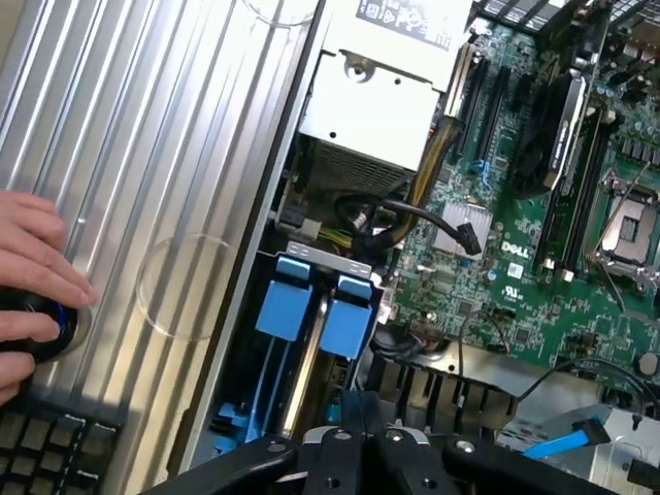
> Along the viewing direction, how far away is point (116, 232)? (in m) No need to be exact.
0.35 metres.
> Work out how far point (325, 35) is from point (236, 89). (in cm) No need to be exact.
19 centimetres.
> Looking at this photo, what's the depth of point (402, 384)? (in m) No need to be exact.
0.27 metres.
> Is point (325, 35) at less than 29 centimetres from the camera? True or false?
True.
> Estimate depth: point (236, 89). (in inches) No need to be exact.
14 inches.
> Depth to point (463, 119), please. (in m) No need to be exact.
0.36 metres.
